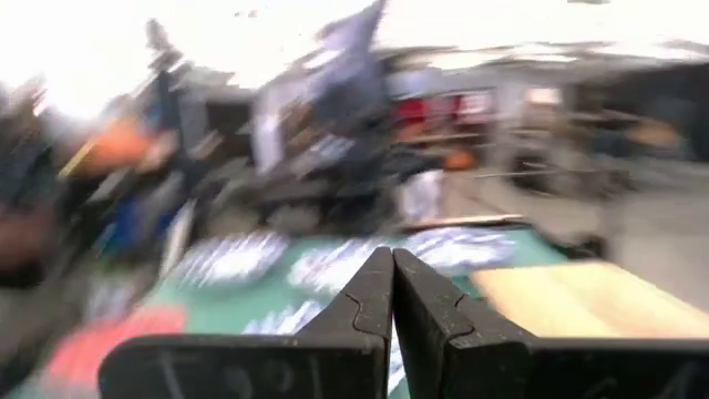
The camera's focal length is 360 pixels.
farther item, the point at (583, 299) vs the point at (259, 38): The point at (259, 38).
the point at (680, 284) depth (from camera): 2.13 meters.
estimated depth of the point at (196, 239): 0.80 meters.
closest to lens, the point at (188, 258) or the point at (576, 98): The point at (188, 258).
